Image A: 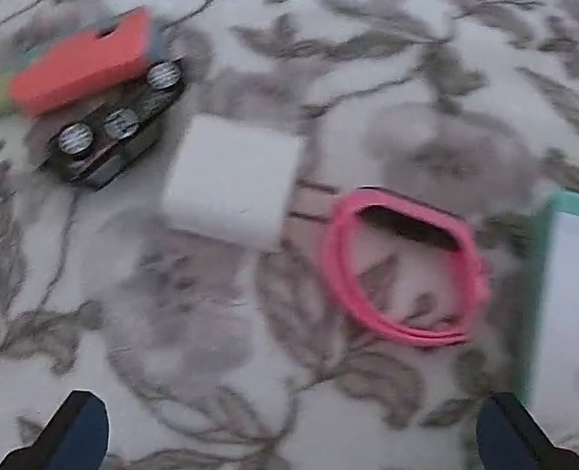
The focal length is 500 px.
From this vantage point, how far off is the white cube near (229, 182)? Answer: 16.7 cm
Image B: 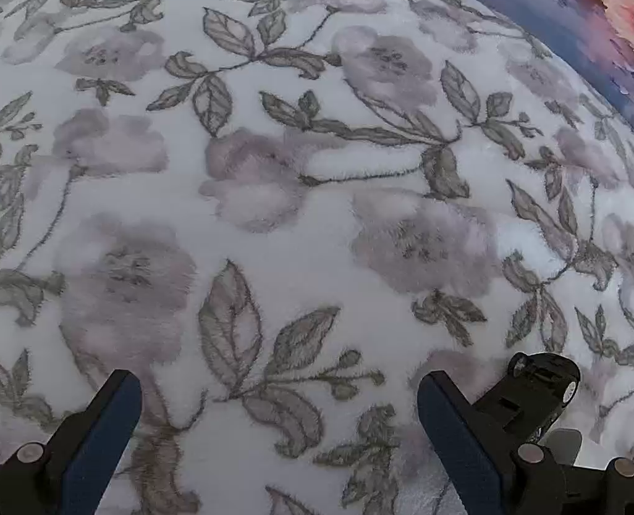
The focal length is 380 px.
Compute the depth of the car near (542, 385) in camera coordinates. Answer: 13.4 cm
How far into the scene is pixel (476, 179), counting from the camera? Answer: 18.4 cm
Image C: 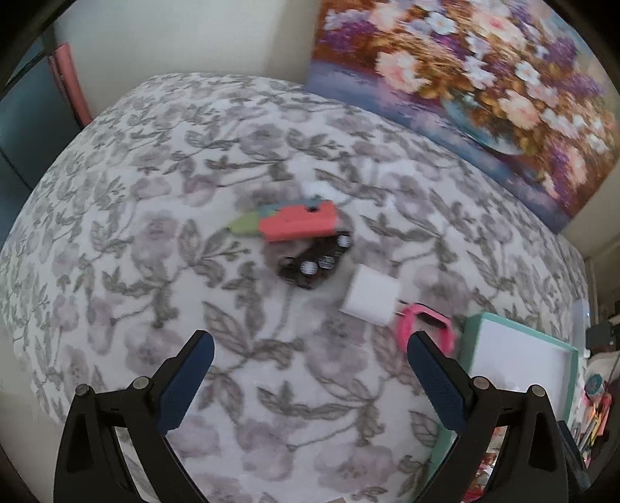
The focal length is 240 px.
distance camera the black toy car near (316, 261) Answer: 18.4 cm
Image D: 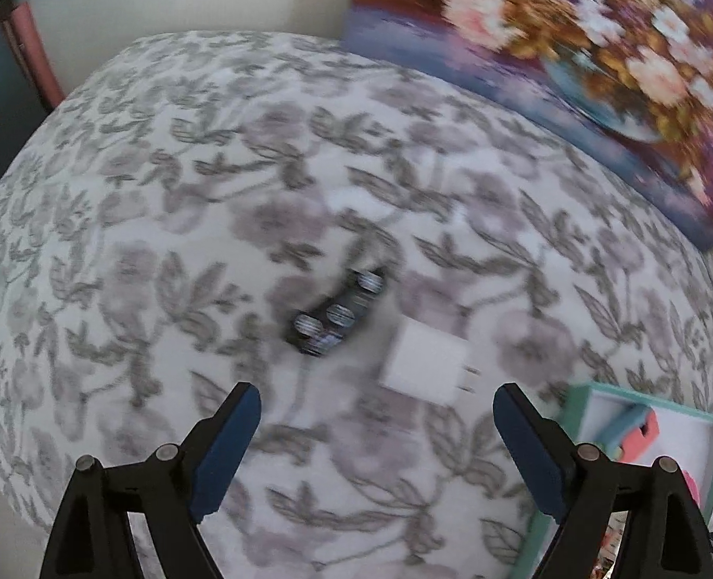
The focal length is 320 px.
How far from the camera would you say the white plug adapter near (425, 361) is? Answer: 16.8 cm
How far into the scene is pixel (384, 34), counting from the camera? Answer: 28.1 cm
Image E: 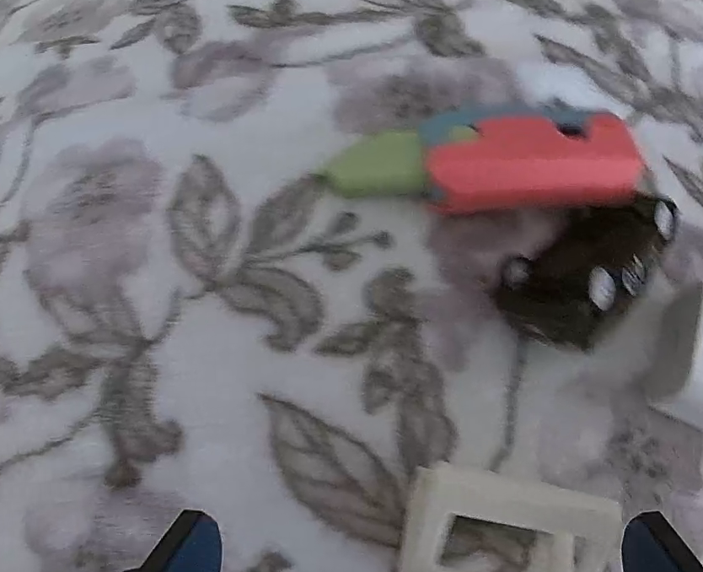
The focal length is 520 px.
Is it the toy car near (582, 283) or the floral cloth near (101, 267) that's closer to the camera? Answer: The toy car
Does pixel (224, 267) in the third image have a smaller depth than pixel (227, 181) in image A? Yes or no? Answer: No
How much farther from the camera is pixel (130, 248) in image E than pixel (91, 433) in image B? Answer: 9.8 cm
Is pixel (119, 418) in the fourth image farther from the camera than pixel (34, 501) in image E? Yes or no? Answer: Yes
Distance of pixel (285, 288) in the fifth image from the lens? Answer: 16.1 cm
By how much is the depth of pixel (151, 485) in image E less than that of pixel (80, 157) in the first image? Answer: 2.7 cm
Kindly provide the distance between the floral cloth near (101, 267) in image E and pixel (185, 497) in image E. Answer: 8.3 cm
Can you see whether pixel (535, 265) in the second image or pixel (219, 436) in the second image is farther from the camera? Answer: Pixel (535, 265) in the second image
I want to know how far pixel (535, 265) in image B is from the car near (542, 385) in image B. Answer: 6.6 cm
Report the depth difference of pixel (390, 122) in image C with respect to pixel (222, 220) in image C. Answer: 9.7 cm
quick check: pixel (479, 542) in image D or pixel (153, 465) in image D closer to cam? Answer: Pixel (153, 465) in image D
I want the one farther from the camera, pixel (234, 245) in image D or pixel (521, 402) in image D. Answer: Pixel (234, 245) in image D
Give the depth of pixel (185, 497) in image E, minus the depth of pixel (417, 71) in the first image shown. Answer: -7.7 cm
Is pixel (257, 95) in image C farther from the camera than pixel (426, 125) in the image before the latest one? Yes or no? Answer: Yes
